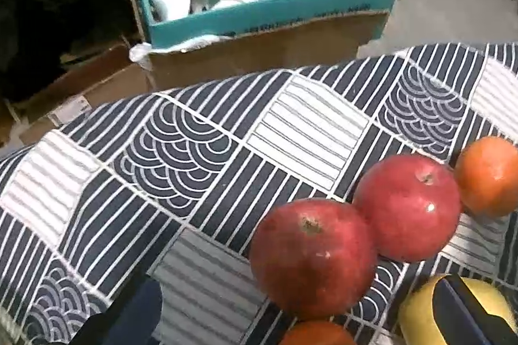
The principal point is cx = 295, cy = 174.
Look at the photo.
Q: In centimeters, what is the displacement from the camera's optical center to the large dark red apple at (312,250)? Use the axes x forward, y left, z up.
A: 17.4, -0.9, -3.6
